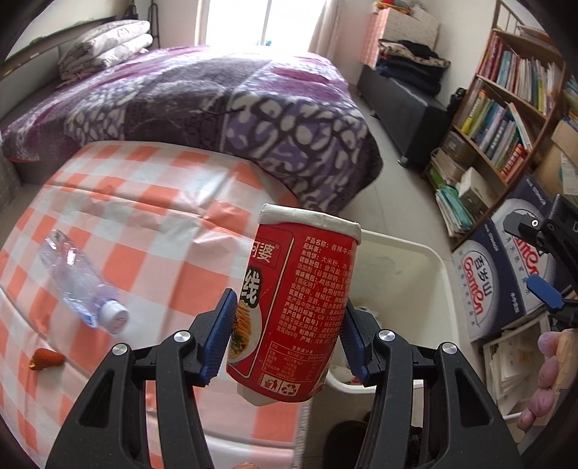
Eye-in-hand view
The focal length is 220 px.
### check: width of the red noodle cup < 6 centimeters? (yes/no)
Yes.

### Estimate the camera's range to the checkered bench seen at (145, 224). (Unit: cm)
25.8 centimeters.

### I want to know how far the white bin is from the camera. (Unit: cm)
33.4 centimeters.

